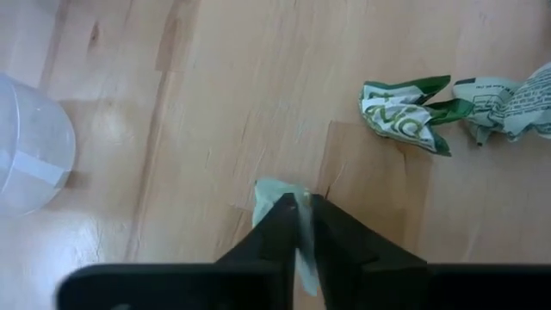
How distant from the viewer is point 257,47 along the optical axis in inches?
5.59

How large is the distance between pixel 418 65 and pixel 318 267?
0.295ft

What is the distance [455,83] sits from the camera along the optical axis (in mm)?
109

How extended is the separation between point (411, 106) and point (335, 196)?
4.7 centimetres

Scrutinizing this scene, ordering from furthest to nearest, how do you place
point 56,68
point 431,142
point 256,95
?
1. point 56,68
2. point 256,95
3. point 431,142

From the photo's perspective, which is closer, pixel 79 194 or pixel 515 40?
pixel 515 40

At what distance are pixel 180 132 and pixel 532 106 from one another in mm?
148

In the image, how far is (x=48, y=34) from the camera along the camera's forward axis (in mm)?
205

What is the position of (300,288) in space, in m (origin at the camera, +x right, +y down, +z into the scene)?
(0.010, 0.057, 0.120)

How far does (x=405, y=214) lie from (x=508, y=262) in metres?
0.036

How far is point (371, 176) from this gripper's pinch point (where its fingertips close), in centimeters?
3.2

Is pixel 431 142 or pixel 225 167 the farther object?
pixel 225 167

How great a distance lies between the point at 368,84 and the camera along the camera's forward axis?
4.46 inches

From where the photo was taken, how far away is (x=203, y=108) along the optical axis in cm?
14.9

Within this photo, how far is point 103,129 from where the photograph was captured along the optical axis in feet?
0.571

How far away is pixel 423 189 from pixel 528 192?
0.033 m

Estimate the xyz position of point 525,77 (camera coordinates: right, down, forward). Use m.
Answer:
(0.091, -0.030, 0.101)

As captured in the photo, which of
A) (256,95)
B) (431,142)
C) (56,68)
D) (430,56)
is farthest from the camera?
(56,68)

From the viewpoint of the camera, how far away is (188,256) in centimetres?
14.3

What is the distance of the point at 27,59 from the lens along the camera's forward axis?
211 mm

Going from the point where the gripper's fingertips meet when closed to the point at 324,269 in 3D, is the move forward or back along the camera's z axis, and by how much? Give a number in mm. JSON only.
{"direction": "back", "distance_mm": 27}

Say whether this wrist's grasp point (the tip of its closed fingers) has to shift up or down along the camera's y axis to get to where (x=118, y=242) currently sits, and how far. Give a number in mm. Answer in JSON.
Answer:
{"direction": "down", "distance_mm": 30}

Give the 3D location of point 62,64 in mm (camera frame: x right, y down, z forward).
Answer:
(-153, -66, 196)

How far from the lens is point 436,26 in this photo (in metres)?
0.114

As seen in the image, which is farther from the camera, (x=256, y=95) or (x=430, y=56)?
(x=256, y=95)

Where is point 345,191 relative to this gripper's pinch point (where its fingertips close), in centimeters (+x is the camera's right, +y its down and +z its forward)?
(1.9, -0.5, 1.0)

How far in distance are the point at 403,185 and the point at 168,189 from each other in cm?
11.7
